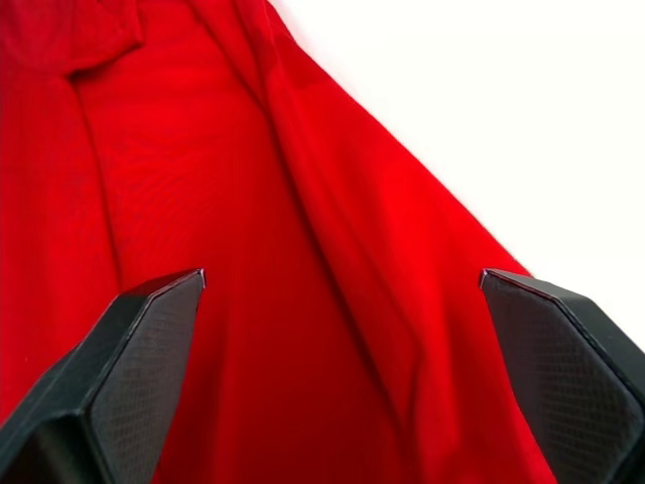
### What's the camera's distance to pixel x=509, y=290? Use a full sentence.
The z-distance from the camera to pixel x=509, y=290 is 8.8 centimetres.

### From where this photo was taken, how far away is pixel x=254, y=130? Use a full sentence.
The distance from the camera to pixel x=254, y=130 is 17.7 centimetres.

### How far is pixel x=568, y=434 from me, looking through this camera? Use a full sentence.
From the viewpoint of this photo, pixel x=568, y=434 is 6.7 centimetres away.

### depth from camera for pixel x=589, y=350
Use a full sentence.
Relative to the camera, pixel x=589, y=350 sits at a depth of 6.3 centimetres.

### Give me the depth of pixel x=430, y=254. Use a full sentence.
Looking through the camera, pixel x=430, y=254 is about 13.3 centimetres away.

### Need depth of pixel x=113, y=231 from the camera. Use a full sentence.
In camera coordinates, pixel x=113, y=231 has a depth of 15.3 centimetres.

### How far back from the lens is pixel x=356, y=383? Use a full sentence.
Pixel x=356, y=383 is at a depth of 11.5 centimetres.

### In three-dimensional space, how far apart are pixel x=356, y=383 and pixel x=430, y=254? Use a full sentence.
The actual distance between pixel x=356, y=383 and pixel x=430, y=254 is close to 4.9 centimetres.

